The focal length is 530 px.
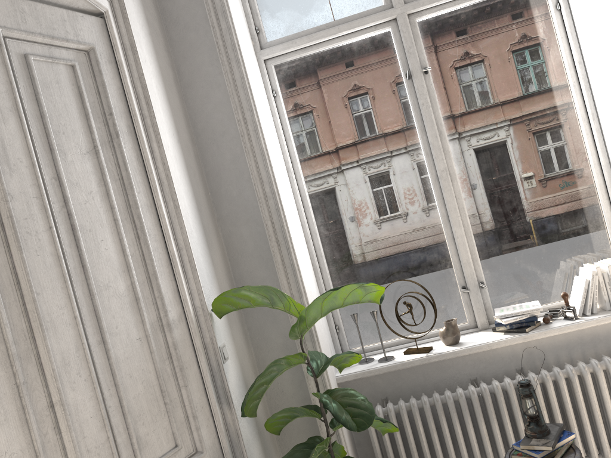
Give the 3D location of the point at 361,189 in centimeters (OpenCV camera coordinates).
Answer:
(34, -27, 320)

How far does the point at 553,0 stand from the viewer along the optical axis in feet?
9.81

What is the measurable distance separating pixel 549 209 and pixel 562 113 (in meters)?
0.55

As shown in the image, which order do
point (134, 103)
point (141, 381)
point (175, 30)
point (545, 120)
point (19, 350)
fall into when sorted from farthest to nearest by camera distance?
point (545, 120), point (175, 30), point (134, 103), point (141, 381), point (19, 350)

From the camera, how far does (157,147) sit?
2164 millimetres

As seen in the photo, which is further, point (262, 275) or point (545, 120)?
point (545, 120)

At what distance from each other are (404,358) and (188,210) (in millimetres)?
1461

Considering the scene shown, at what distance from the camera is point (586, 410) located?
113 inches

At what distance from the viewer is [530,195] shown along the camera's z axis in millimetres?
3077

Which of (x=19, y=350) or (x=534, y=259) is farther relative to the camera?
(x=534, y=259)

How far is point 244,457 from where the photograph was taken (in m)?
2.20

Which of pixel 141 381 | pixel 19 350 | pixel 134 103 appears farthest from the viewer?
pixel 134 103

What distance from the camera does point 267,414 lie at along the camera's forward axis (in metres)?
2.78

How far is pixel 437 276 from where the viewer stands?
10.4 feet

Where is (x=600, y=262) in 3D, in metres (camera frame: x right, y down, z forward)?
(1.64, 0.16, 2.94)

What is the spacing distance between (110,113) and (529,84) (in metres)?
2.32

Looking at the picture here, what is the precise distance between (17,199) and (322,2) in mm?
2242

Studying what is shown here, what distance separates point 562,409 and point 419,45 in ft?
7.12

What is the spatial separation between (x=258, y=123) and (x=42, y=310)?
1493 millimetres

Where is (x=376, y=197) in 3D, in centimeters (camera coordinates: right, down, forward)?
(43, -22, 319)

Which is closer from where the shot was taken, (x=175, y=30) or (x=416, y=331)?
(x=175, y=30)

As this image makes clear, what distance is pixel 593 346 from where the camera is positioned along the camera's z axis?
2.85 m

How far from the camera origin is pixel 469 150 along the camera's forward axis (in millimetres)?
3109
